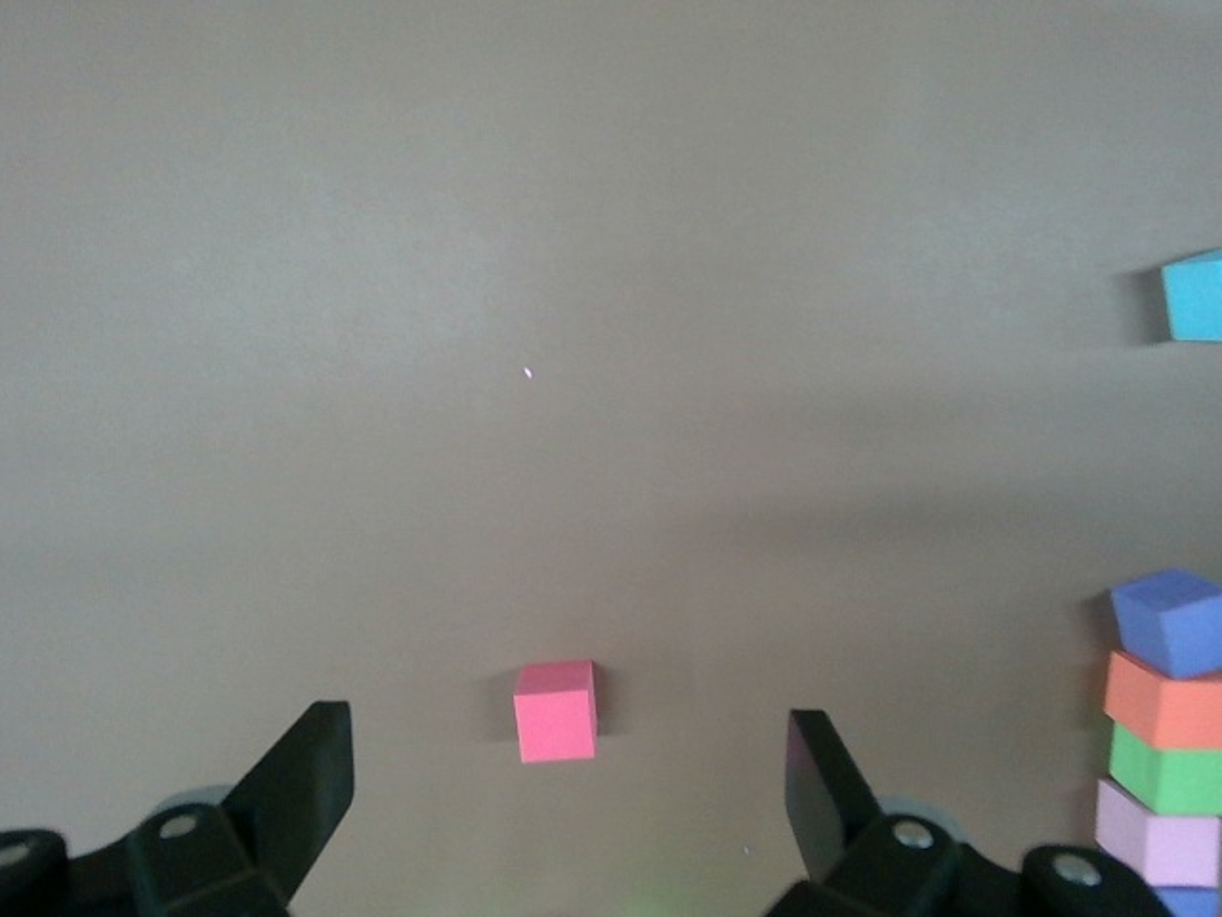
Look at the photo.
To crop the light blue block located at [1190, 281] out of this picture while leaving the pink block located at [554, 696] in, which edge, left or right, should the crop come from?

right

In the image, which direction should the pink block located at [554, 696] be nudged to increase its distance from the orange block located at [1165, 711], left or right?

left

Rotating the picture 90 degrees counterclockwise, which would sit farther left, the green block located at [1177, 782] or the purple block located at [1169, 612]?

the purple block

